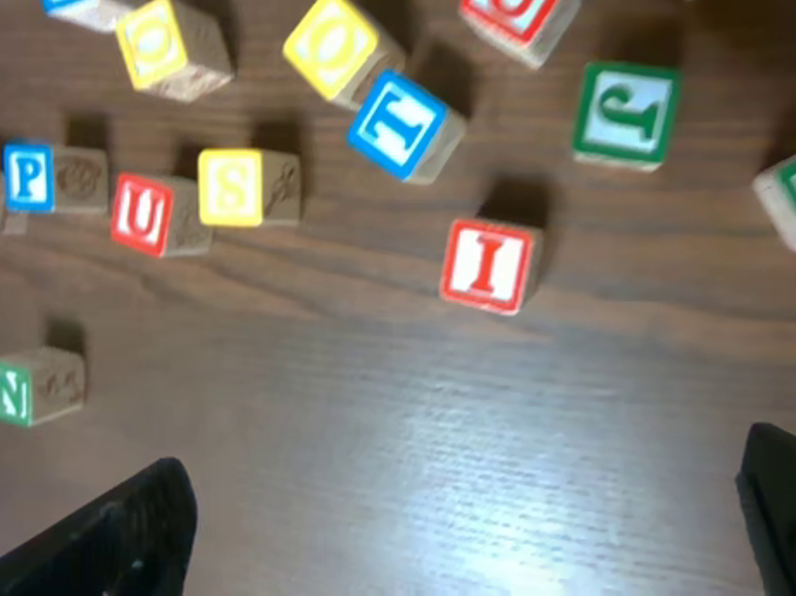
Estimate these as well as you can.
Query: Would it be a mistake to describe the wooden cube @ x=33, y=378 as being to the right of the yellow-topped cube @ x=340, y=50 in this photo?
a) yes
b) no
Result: a
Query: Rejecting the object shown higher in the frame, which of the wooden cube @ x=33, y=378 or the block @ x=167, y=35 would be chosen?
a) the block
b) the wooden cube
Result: b
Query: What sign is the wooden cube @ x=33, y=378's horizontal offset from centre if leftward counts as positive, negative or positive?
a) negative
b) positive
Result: b
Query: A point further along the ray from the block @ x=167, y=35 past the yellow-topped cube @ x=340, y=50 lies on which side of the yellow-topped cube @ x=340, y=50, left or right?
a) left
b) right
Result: b
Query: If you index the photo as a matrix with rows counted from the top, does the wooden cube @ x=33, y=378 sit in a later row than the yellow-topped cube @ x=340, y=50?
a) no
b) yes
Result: b
